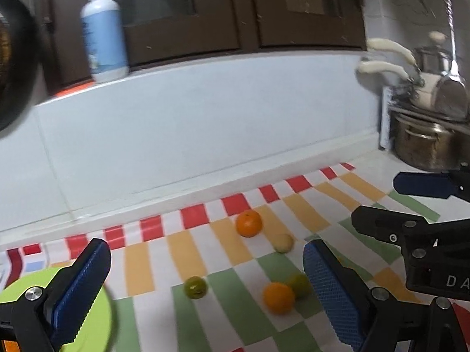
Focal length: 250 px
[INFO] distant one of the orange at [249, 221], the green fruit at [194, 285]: orange
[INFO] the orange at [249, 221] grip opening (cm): 4
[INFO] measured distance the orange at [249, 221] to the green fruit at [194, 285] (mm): 129
